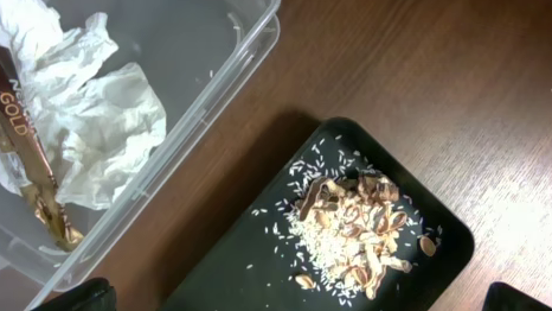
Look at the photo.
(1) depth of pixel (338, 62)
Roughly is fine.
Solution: ~37 centimetres
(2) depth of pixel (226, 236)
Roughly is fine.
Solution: ~36 centimetres
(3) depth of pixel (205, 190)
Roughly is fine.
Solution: ~37 centimetres
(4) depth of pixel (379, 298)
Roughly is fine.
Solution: ~38 centimetres
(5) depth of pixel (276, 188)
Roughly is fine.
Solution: ~37 centimetres
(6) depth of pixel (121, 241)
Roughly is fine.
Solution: ~36 centimetres
